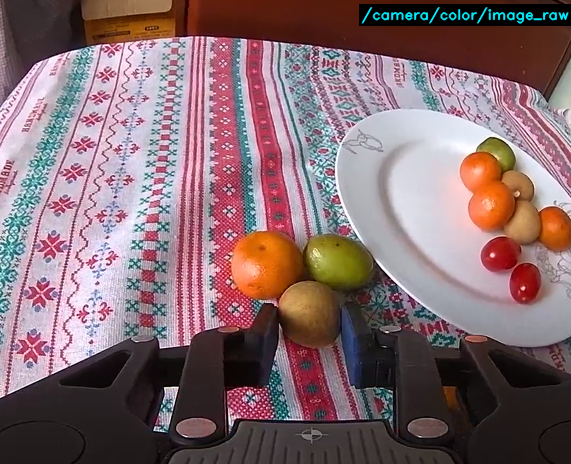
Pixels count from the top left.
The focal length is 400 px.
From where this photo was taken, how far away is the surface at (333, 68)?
334mm
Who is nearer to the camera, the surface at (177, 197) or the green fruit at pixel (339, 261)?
The green fruit at pixel (339, 261)
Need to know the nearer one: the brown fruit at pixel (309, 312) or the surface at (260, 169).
The brown fruit at pixel (309, 312)
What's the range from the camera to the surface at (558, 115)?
386mm
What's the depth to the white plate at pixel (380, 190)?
232mm
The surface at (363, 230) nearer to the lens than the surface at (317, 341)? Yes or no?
No
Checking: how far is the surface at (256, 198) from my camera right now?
225mm
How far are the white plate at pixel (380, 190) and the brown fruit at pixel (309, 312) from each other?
103mm
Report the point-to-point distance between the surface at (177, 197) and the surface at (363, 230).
101mm
